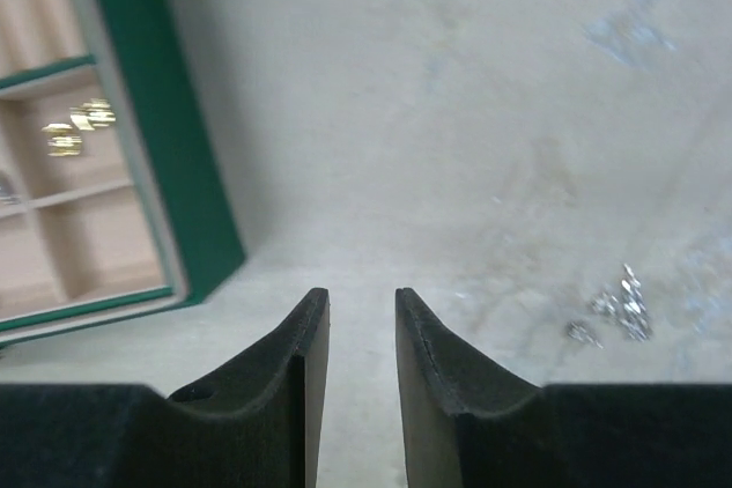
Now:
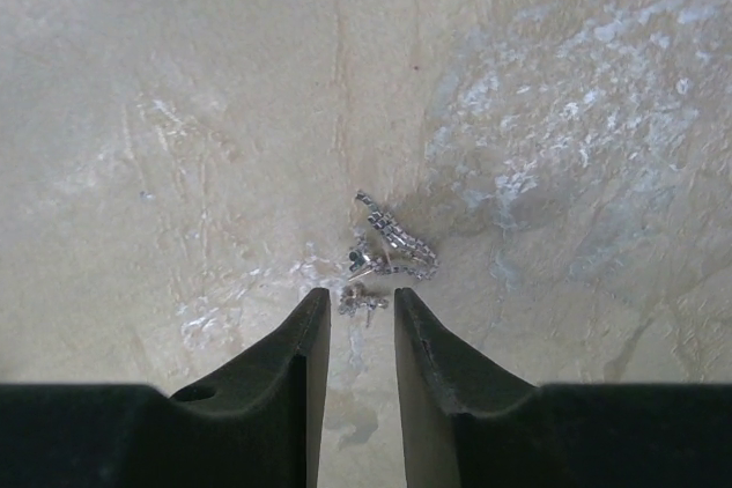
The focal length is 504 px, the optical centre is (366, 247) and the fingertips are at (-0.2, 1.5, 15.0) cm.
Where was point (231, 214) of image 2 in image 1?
[538, 236]
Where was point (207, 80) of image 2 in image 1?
[586, 151]
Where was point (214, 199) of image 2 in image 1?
[537, 223]
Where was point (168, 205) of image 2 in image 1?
[505, 211]
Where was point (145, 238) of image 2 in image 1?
[472, 224]
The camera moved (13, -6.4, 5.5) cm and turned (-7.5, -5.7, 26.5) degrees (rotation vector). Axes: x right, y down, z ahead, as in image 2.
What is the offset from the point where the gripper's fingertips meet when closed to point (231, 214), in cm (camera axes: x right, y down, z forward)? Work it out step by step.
In image 1: (538, 236)
Lens distortion: small
Corrected for the turn = (538, 236) rotated by (7.5, 5.7, -26.5) degrees = (559, 77)
Parallax in x = 559 - 231 = 328 px
Pixels from centre = 559 - 366 = 193 px
Depth = (focal length * move right - pixels from centre * move ahead) / parallax = (504 * 13 - 193 * 5.5) / 328 = (6552 - 1061.5) / 328 = 5490.5 / 328 = 16.7 cm
Right of the camera = (x - centre x) * depth / focal length = (231 - 366) * 16.7 / 504 = -4.5 cm
Down from the camera = (y - centre y) * depth / focal length = (214 - 247) * 16.7 / 504 = -1.1 cm
From the fingertips = (right, down, depth) - fingertips = (-4.5, -1.1, 16.7) - (-0.2, 1.5, 15.0) = (-4.3, -2.6, 1.7) cm
Would closing now pinch that exact spot? no
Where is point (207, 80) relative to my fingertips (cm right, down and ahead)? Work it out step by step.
In image 1: (586, 151)
Lens distortion: small
Corrected for the turn = (586, 151) rotated by (7.5, 5.7, -26.5) degrees = (570, -34)
Parallax in x = 570 - 207 = 363 px
Pixels from centre = 570 - 366 = 204 px
Depth = (focal length * move right - pixels from centre * move ahead) / parallax = (504 * 13 - 204 * 5.5) / 363 = (6552 - 1122) / 363 = 5430 / 363 = 15.0 cm
Right of the camera = (x - centre x) * depth / focal length = (207 - 366) * 15.0 / 504 = -4.7 cm
Down from the camera = (y - centre y) * depth / focal length = (80 - 247) * 15.0 / 504 = -5.0 cm
From the fingertips = (right, down, depth) - fingertips = (-4.7, -5.0, 15.0) - (-0.2, 1.5, 15.0) = (-4.5, -6.5, 0.0) cm
Would closing now pinch that exact spot? no
